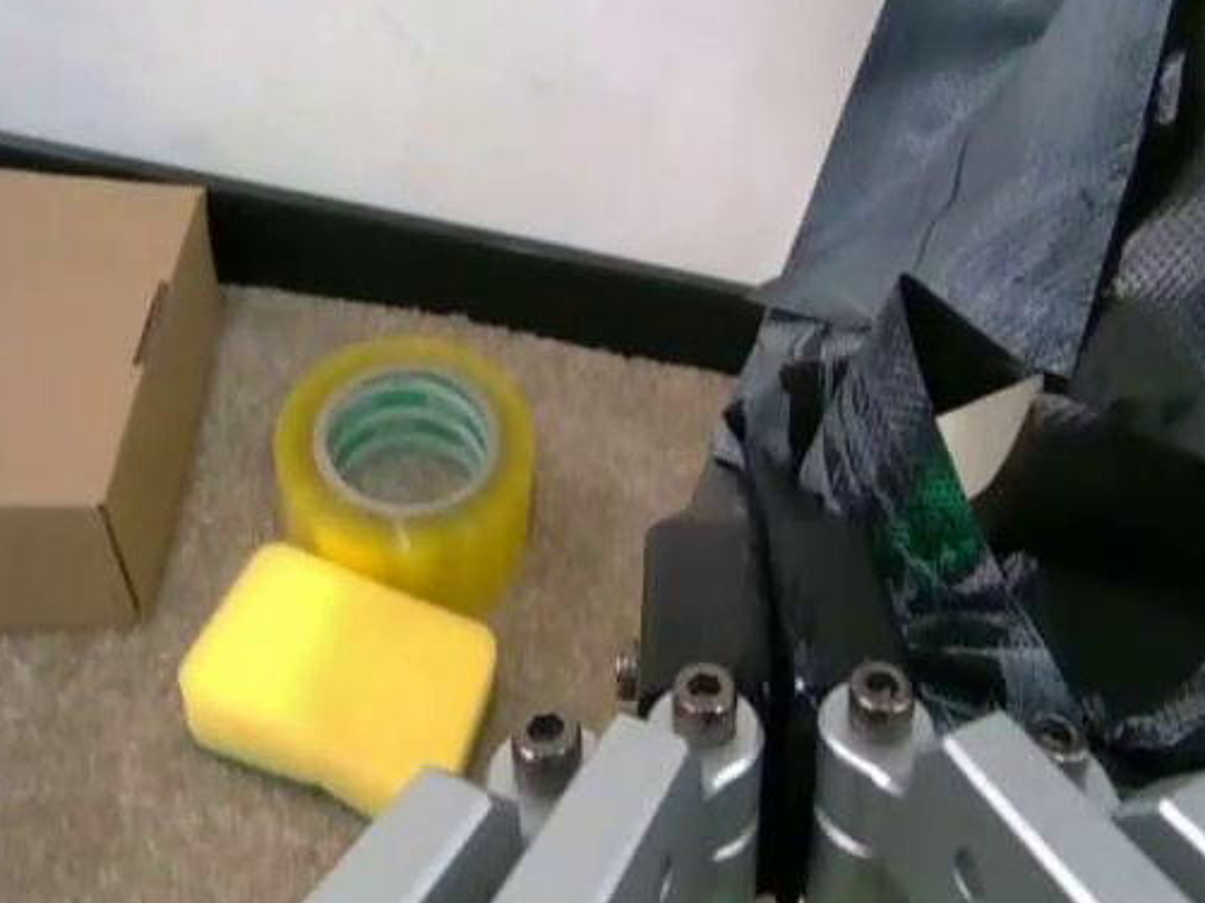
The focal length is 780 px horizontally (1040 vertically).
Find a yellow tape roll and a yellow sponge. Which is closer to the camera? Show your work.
Yellow tape roll: pixel (416, 395), depth ≈ 40.6 cm
Yellow sponge: pixel (330, 680), depth ≈ 31.3 cm
Comparison: 31.3 < 40.6
Closer to the camera: yellow sponge
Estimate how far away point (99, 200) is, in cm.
39.7
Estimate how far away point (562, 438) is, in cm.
46.1
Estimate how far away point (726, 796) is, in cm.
8.6
